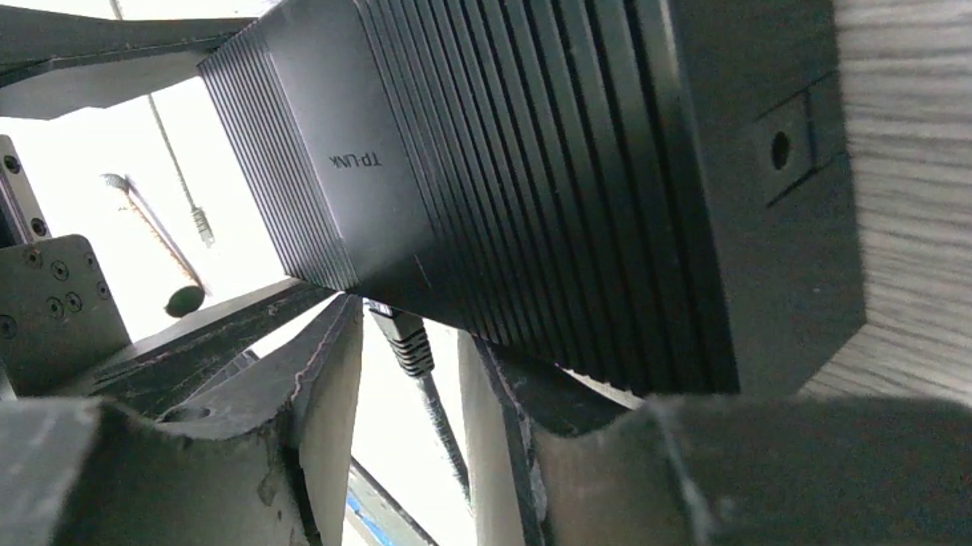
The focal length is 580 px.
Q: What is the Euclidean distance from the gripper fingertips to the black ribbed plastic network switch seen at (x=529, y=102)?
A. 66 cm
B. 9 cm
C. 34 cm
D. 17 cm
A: B
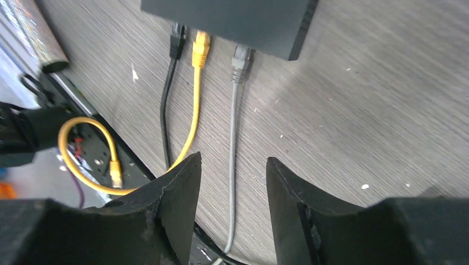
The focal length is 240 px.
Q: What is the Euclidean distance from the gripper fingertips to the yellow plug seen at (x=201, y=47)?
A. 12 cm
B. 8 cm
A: A
